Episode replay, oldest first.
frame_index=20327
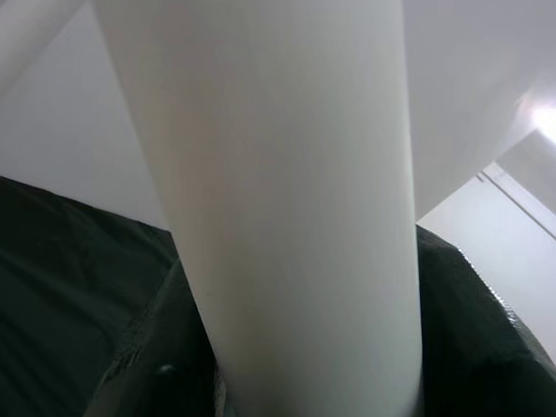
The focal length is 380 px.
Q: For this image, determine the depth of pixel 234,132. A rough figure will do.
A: 58 mm
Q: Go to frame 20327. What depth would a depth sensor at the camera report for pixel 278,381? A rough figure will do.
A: 59 mm
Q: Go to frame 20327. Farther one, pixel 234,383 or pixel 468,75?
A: pixel 468,75
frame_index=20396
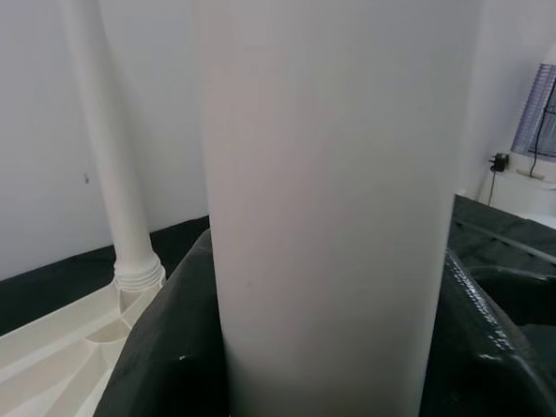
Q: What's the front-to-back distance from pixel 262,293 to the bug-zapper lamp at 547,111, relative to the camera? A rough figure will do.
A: 937 mm
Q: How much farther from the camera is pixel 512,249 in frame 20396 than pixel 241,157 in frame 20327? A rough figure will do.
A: 503 mm
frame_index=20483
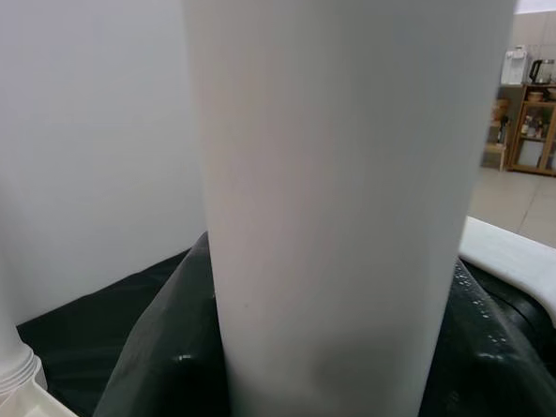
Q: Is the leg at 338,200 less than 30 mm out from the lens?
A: no
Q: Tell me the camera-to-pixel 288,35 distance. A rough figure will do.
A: 50 mm
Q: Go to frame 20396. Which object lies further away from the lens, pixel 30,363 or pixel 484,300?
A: pixel 30,363
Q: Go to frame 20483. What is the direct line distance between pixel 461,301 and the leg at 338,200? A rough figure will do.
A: 29 mm
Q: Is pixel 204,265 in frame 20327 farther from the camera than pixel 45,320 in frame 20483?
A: no
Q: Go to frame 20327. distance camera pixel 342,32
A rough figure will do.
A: 54 mm
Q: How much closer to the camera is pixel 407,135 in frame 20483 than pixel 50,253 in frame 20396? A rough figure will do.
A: 437 mm
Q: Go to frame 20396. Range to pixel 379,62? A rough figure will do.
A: 52 mm
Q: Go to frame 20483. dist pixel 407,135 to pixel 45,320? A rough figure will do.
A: 628 mm
